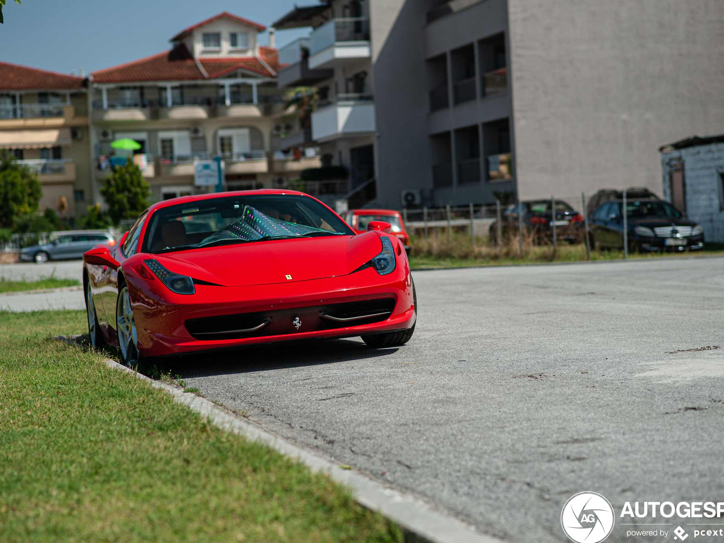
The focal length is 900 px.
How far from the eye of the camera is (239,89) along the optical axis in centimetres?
6953

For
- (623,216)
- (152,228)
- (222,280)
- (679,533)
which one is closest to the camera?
(679,533)

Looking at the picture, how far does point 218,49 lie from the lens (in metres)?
70.7

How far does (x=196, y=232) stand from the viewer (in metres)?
7.82

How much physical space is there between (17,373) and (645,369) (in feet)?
14.9

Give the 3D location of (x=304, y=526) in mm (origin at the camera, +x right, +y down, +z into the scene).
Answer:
(-198, 875, 3097)

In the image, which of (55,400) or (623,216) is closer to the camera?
(55,400)

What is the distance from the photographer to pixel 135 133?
225ft

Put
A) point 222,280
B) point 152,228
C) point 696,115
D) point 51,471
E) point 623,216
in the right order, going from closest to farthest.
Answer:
point 51,471
point 222,280
point 152,228
point 623,216
point 696,115

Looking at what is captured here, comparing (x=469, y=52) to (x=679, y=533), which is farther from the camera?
(x=469, y=52)

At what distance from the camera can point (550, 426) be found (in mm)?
4532

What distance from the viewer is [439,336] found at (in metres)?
8.47

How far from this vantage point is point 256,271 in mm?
6819

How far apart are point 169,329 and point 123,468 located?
2866mm

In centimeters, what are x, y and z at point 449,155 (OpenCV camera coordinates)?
(418, -554, 4322)

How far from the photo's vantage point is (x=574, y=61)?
1445 inches

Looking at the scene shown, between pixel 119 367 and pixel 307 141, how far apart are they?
158ft

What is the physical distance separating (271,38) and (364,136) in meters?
36.4

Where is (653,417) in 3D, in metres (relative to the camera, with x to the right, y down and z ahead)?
(1.48, 0.74, 4.63)

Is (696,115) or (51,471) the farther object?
(696,115)

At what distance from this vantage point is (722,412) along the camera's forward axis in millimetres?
4658

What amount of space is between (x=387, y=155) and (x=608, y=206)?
18.0 meters

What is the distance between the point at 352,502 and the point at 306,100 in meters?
58.5
